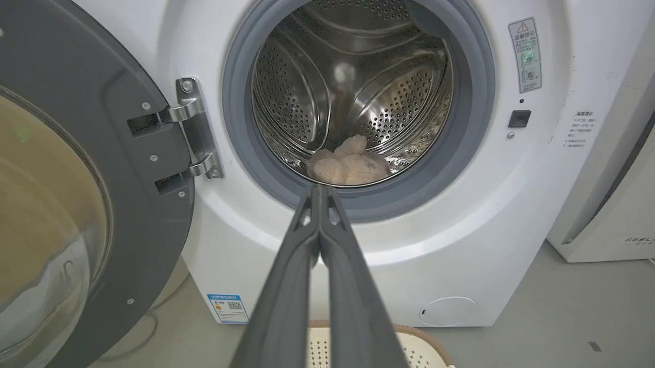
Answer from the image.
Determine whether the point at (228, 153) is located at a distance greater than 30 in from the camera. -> no
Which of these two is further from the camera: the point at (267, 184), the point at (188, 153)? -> the point at (267, 184)
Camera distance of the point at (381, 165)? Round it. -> 22 in
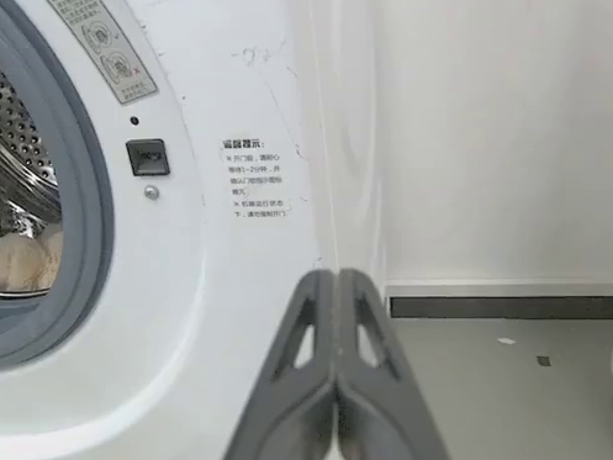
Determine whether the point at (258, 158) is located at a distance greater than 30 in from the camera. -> no
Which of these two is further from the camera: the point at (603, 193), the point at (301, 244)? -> the point at (603, 193)
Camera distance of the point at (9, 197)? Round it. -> 29 in
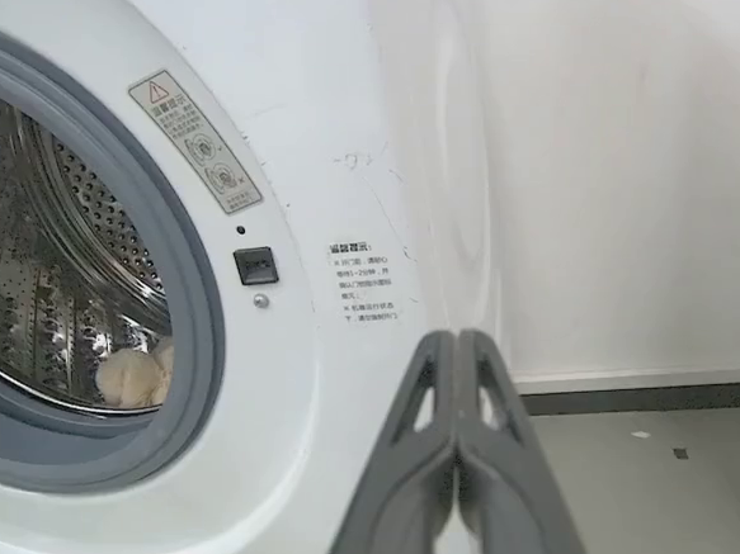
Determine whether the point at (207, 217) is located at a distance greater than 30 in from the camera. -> no
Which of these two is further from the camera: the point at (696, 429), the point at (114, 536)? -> the point at (696, 429)
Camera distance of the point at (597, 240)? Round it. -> 32 in
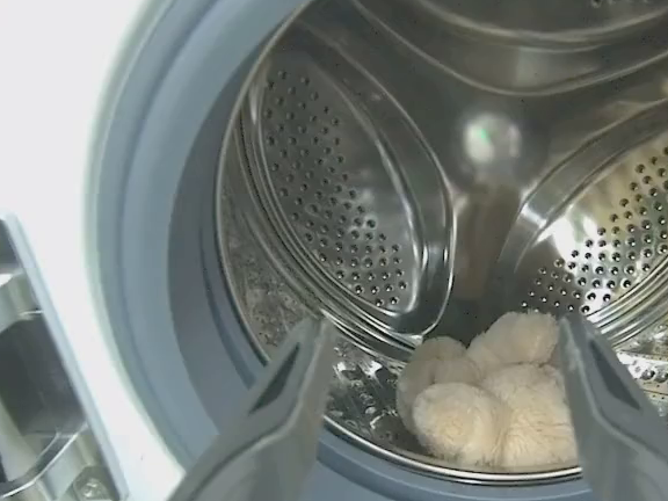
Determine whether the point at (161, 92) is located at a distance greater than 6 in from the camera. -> yes
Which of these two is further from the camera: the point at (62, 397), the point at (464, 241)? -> the point at (464, 241)
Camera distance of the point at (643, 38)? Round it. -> 19 in
